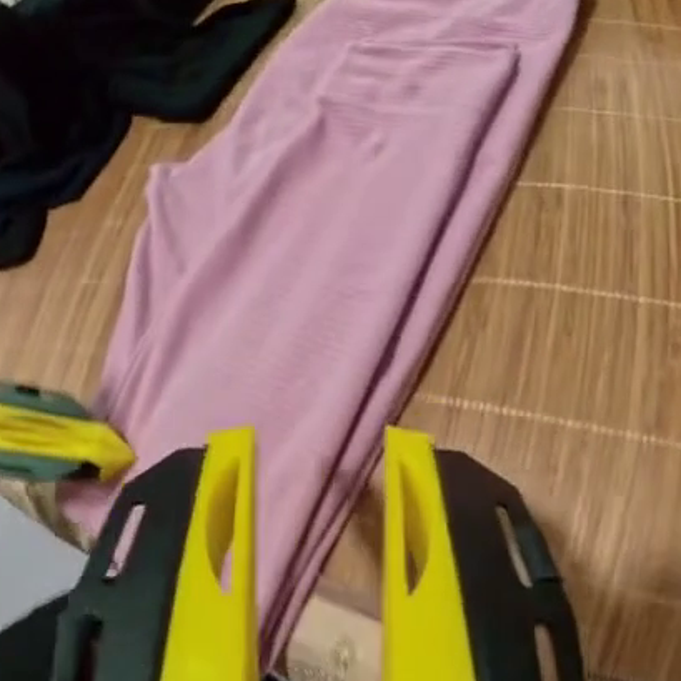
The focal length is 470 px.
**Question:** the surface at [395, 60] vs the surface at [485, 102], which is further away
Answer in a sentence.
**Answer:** As for the surface at [395, 60] and the surface at [485, 102], the farther away is the surface at [395, 60].

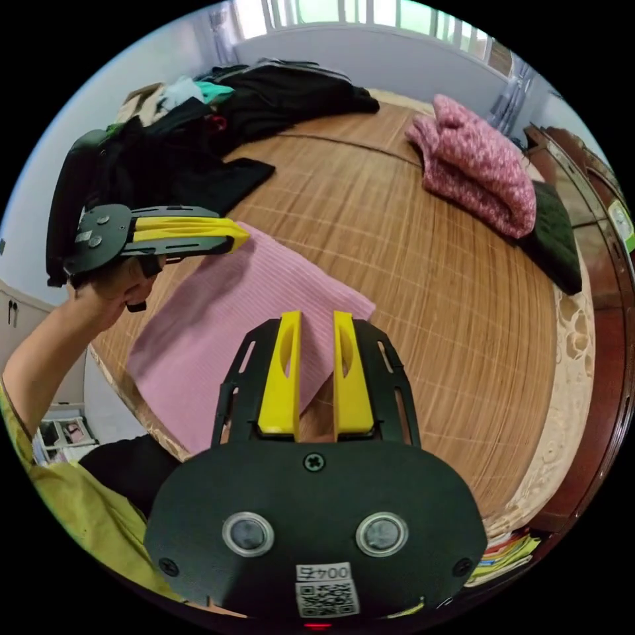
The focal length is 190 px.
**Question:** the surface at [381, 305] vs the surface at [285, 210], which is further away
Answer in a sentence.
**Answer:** As for the surface at [381, 305] and the surface at [285, 210], the farther away is the surface at [285, 210].

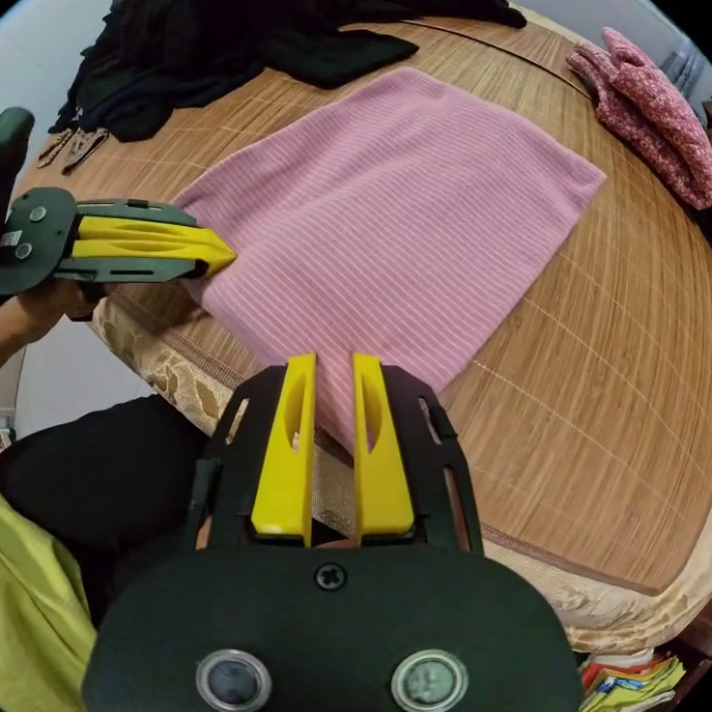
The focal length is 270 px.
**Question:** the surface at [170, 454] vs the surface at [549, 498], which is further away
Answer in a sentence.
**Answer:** As for the surface at [170, 454] and the surface at [549, 498], the farther away is the surface at [170, 454].

